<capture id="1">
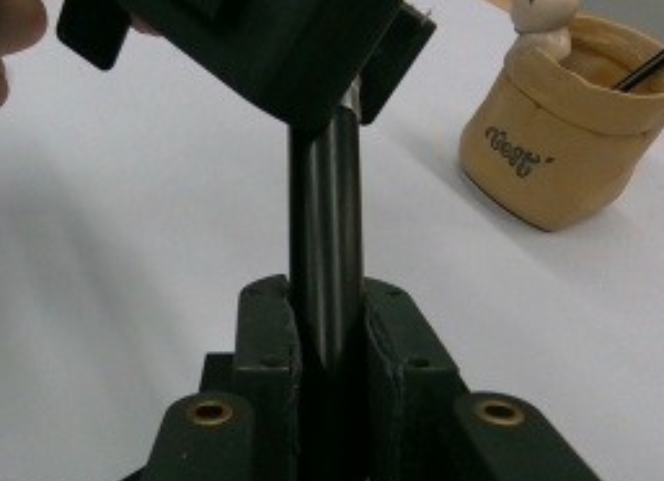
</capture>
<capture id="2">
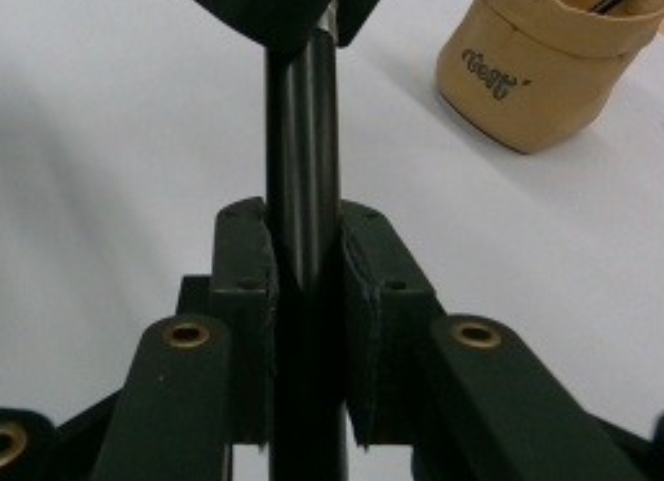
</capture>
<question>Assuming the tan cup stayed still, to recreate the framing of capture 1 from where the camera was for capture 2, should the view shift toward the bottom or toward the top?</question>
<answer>toward the top</answer>
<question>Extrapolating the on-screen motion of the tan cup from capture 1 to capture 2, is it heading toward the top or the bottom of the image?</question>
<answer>the top</answer>
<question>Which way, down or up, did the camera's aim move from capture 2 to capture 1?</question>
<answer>up</answer>
